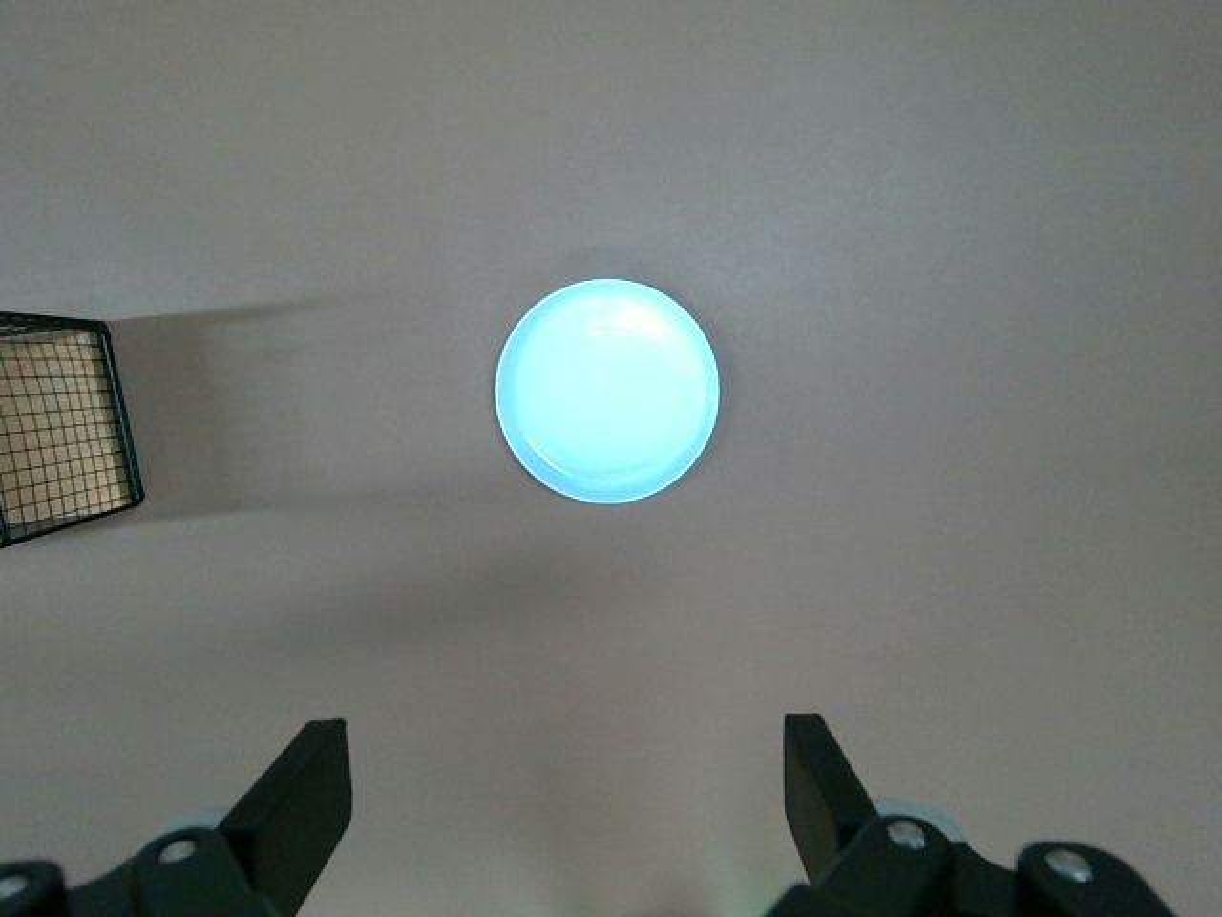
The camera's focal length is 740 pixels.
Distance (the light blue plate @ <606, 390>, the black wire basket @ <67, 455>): 429 millimetres
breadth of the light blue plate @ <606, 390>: 184 millimetres
